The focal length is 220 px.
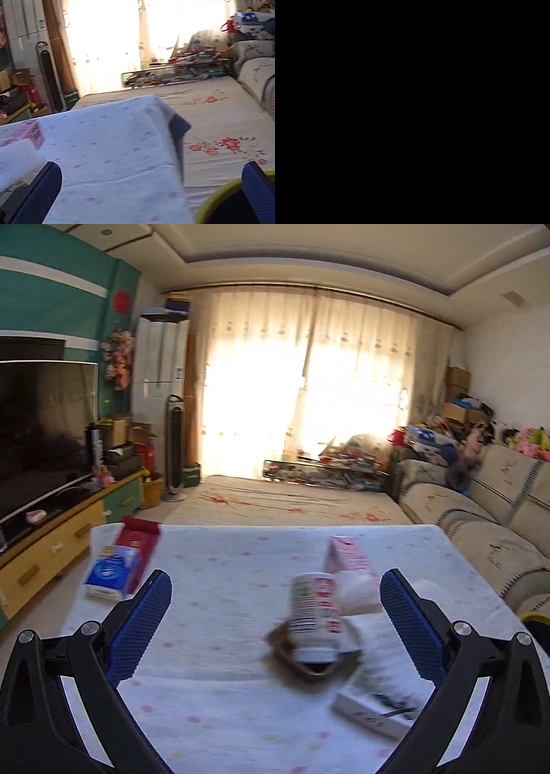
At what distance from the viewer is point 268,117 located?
52.53 inches

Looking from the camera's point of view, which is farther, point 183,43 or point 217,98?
point 183,43

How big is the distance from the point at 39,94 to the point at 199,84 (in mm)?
1877

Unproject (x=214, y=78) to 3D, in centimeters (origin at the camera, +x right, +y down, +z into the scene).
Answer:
(87.3, -38.0, 237.8)

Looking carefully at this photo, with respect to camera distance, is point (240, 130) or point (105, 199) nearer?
point (105, 199)

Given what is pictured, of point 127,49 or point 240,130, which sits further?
point 127,49

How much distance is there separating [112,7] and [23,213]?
114.12 inches

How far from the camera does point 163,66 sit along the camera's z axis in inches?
103.47

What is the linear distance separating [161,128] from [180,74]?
86.79 inches

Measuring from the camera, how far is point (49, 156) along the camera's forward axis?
0.377 meters

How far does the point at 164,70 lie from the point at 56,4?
175.6cm

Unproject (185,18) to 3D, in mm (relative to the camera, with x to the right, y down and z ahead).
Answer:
(601, -1176, 2557)

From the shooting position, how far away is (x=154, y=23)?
2644 millimetres

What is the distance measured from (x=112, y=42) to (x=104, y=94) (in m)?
0.708

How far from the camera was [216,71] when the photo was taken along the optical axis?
236.1 centimetres

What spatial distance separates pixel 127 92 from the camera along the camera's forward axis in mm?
2541

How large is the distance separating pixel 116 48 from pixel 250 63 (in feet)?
5.735

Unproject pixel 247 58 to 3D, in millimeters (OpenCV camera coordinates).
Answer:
(1018, -487, 1818)

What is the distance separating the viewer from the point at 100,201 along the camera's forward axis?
258 millimetres

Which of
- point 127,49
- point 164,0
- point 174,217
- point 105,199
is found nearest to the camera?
point 174,217

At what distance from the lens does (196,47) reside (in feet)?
8.610

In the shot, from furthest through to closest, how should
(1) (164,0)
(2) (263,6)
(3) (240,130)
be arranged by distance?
(1) (164,0) → (2) (263,6) → (3) (240,130)

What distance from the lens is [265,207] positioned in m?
0.076
